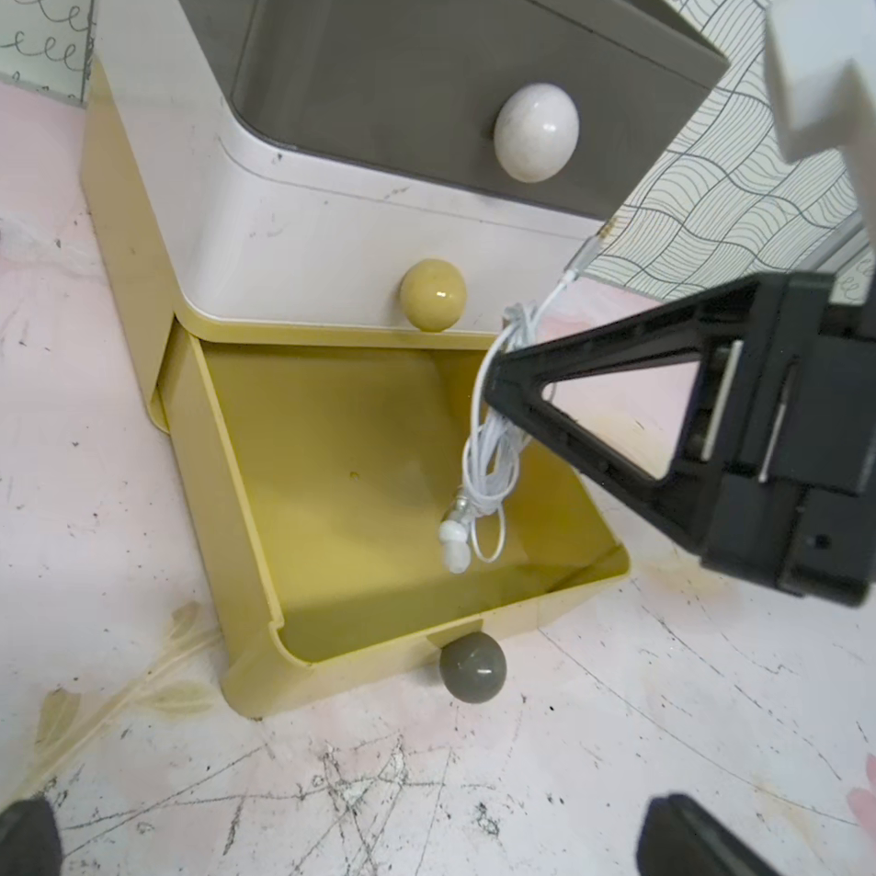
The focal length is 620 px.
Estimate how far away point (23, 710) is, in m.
0.21
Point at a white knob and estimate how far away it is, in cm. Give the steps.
Pixel: (536, 123)
Edge pixels: (506, 103), (567, 163)
Apparent size = sqrt((567 - 506)^2 + (163 - 103)^2) = 86 px
True size ≈ 2.8 cm
Distance from the camera = focal length * true size / apparent size = 620 * 2.8 / 86 = 20.2 cm
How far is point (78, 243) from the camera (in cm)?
34.9
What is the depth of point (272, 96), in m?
0.19
